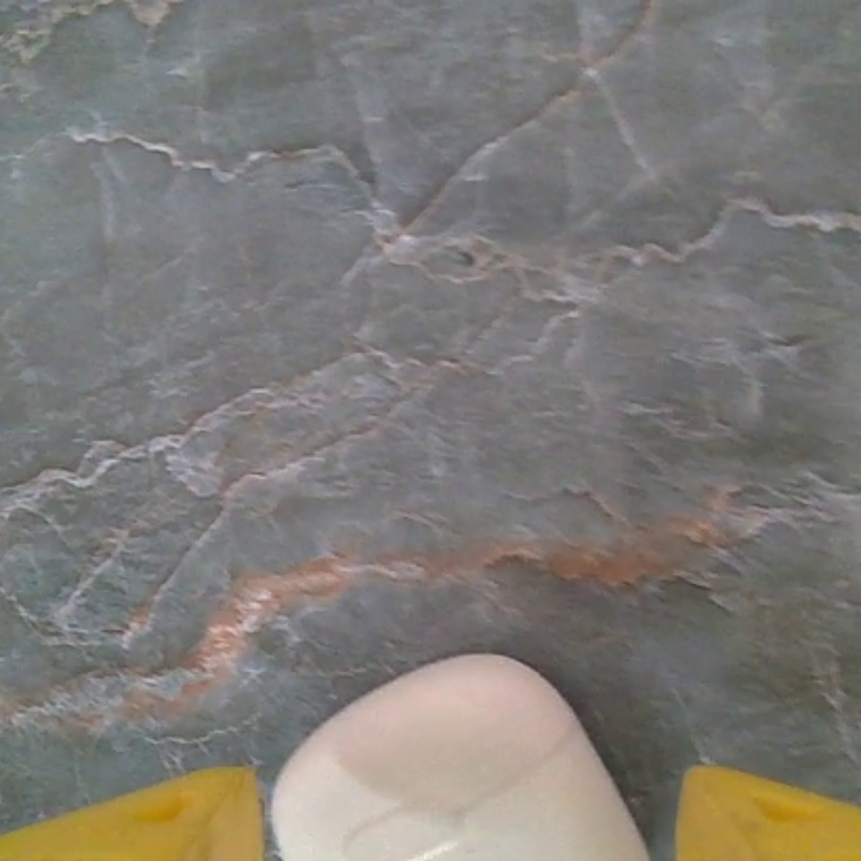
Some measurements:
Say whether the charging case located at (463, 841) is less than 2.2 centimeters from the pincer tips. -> Yes.
